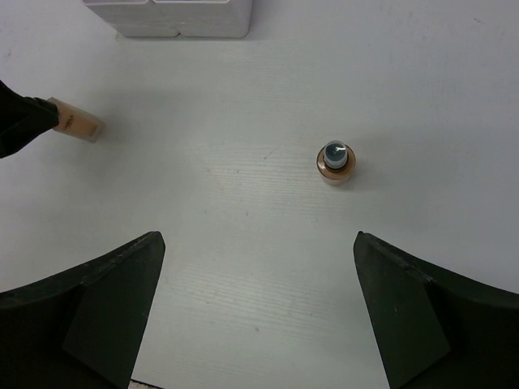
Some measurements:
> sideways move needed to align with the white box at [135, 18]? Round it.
Looks like 15 centimetres left.
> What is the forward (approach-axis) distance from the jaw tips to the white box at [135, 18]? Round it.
Around 32 centimetres forward.
